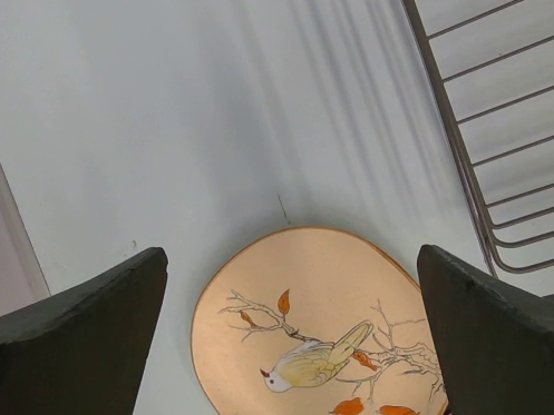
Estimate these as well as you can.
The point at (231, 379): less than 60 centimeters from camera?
Yes.
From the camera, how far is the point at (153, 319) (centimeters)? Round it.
From the lens, the point at (153, 319) is about 14 centimeters away.
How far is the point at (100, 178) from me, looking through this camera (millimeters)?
The range from the camera to the point at (100, 178) is 384 millimeters.
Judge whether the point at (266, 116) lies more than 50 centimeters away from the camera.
No.
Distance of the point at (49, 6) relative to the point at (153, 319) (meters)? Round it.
From the point at (153, 319) to the point at (49, 6) it is 0.35 meters.
